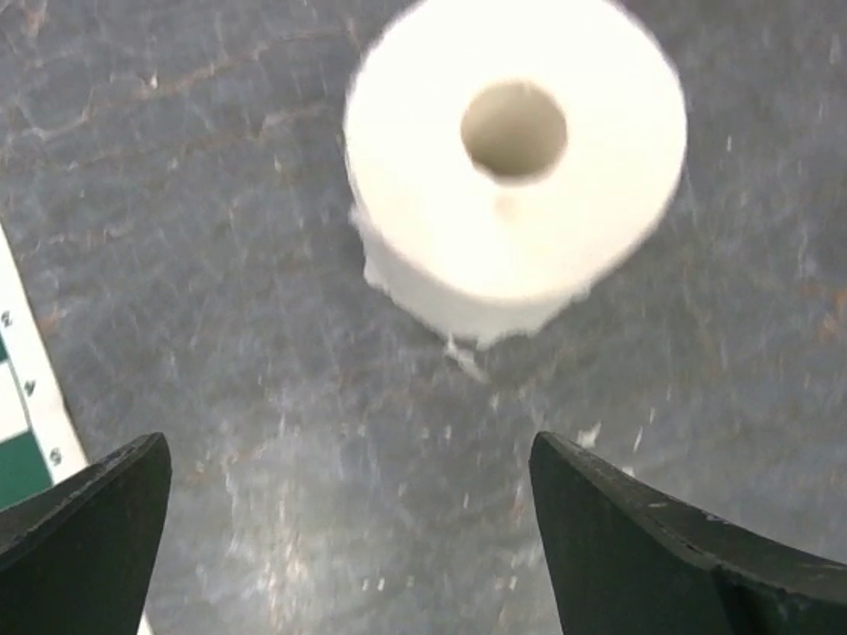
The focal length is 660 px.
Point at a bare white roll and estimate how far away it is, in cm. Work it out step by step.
Position in the image: (516, 113)
Opposite edges: (350, 174), (678, 174)
Apparent span = 678 - 350 = 328 px
Actual span ≈ 10.6 cm
Depth = focal length × actual span / apparent span = 660 × 10.6 / 328 = 21.3 cm
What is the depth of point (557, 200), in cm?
21.4
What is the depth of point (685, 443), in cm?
30.4
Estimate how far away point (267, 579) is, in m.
0.314
